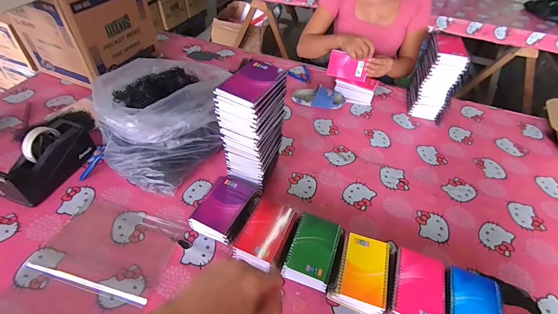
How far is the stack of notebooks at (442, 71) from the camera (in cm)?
94.4
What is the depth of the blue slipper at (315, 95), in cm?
100.0
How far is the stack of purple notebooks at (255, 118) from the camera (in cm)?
66.0
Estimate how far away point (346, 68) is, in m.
0.998
